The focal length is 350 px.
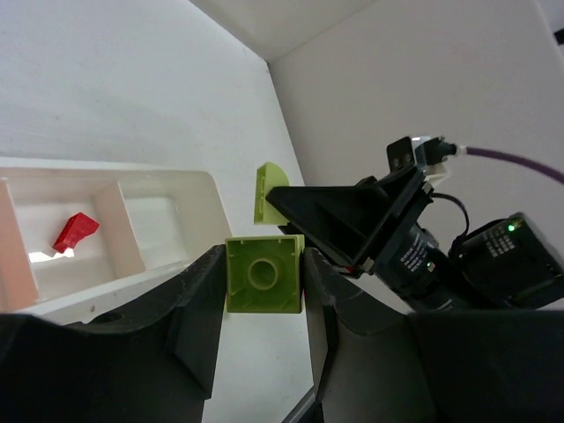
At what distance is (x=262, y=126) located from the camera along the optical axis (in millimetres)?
704

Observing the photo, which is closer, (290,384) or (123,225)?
(123,225)

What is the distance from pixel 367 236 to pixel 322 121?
2.062 feet

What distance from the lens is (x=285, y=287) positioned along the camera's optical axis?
0.473 ft

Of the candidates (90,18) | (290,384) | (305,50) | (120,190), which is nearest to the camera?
(120,190)

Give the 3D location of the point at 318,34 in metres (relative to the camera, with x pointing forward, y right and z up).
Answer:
(0.835, 0.084, 0.443)

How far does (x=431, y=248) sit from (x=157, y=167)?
0.841 ft

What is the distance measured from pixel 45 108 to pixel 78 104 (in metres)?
0.037

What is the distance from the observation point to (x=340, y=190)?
0.267 m

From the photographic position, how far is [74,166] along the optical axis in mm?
247

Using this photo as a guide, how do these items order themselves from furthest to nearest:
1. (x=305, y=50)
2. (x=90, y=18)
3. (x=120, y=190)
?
(x=305, y=50), (x=90, y=18), (x=120, y=190)

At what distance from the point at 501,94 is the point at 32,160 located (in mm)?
760

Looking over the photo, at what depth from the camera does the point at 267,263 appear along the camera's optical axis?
0.481 ft

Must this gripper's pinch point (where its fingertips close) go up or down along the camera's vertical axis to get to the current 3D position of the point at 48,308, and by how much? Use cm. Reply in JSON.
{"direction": "down", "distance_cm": 3.8}

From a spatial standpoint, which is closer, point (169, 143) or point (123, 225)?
point (123, 225)

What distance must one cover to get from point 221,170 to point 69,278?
287 mm

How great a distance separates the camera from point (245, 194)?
56.1 cm

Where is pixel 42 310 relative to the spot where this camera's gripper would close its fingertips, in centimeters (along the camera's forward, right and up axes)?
(4.9, -13.5, -3.9)

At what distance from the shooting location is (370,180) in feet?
1.083

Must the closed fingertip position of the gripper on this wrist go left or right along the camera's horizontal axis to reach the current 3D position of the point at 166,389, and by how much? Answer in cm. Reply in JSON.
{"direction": "left", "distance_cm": 1.7}

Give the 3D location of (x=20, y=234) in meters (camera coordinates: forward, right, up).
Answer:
(0.220, -0.170, -0.012)

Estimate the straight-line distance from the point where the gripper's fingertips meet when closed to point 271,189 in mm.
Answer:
111

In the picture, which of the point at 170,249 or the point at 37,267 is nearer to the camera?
the point at 37,267

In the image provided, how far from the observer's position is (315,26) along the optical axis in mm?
804

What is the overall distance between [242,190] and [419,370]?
530 mm

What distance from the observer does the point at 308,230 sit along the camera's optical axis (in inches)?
10.14

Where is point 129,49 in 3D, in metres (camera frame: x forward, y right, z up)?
(0.429, -0.195, 0.210)
